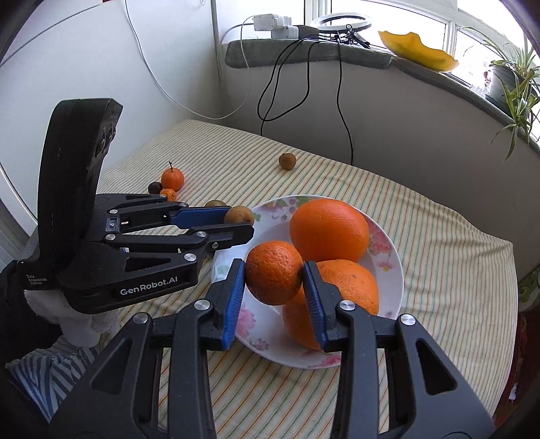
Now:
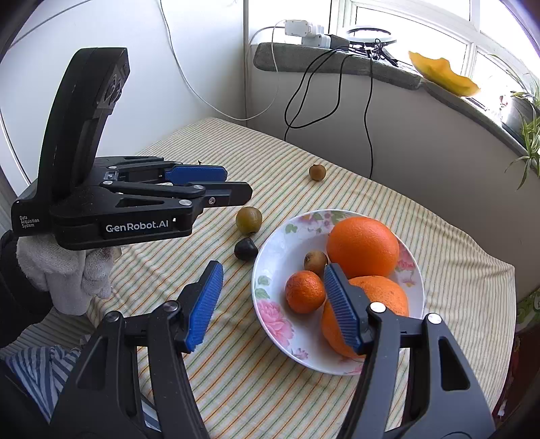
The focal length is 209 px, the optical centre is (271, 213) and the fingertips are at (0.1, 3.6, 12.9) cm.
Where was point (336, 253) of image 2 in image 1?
[297, 239]
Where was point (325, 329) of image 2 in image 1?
[289, 320]
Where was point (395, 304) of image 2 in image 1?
[357, 289]
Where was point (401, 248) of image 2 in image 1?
[374, 229]
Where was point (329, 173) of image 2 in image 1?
[301, 161]
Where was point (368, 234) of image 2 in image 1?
[328, 215]
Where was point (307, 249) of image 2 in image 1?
[272, 238]
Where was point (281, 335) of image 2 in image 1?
[241, 326]
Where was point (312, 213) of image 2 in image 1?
[276, 200]
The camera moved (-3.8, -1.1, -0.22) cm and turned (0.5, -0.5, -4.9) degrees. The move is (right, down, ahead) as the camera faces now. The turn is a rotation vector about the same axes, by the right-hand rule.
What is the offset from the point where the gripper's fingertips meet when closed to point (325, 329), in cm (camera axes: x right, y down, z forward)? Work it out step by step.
Same point in image 1: (289, 320)
Lens distortion: too large to triangulate
Depth: about 13.7 cm
Right of the camera: about 4.2 cm
Down from the camera: about 8.7 cm
From the fingertips = (right, down, depth) - fingertips = (4.2, 8.7, 13.7) - (0.1, 3.6, 12.9) = (4.1, 5.1, 0.8) cm
Between the fingers? no
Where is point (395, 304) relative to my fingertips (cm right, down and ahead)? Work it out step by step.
Same point in image 1: (357, 289)
Lens distortion: too large to triangulate
Depth: about 11.6 cm
Right of the camera: about 8.6 cm
Down from the camera: about 6.3 cm
From the fingertips = (right, down, depth) - fingertips = (8.6, 6.3, 11.6) - (0.1, 3.6, 12.9) = (8.5, 2.7, -1.3) cm
Between the fingers? no
